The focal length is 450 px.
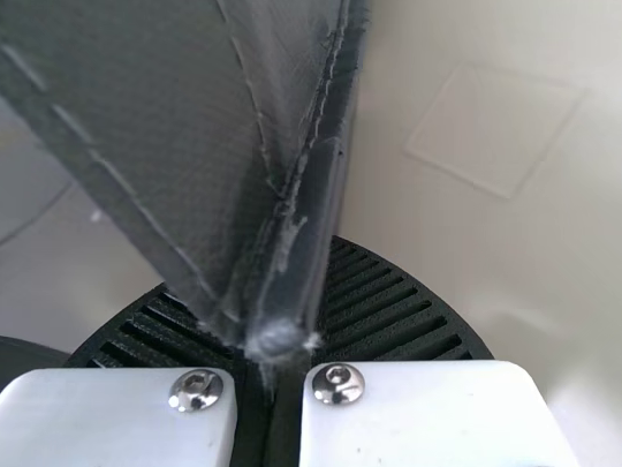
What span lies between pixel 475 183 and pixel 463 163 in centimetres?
1.2

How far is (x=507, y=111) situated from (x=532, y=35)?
0.04 m

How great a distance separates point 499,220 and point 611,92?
6.3cm

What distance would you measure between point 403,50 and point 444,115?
5.5cm

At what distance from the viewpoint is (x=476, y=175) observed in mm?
187

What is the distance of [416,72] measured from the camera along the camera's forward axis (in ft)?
0.74

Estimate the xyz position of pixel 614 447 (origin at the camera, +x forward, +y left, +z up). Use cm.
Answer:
(13.1, -8.9, -6.3)

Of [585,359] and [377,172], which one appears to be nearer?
[585,359]

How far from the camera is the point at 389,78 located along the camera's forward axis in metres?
0.24

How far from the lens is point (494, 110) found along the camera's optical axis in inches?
7.55

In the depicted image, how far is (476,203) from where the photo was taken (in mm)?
183

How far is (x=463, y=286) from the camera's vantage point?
17.6 cm

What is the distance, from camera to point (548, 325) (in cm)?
15.2

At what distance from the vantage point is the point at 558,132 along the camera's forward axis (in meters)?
0.17

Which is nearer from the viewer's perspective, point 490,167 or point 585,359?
point 585,359

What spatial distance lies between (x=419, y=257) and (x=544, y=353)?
60mm

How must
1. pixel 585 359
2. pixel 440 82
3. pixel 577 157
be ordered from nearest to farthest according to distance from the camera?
pixel 585 359, pixel 577 157, pixel 440 82

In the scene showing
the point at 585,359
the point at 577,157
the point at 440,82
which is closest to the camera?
the point at 585,359

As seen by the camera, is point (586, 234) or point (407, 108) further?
point (407, 108)

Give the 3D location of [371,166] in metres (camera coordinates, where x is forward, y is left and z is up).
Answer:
(0.225, -0.030, 0.034)

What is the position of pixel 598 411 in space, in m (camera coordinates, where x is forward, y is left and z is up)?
(0.136, -0.088, -0.054)

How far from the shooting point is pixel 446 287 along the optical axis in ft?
0.59

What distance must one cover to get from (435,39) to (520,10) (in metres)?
0.04
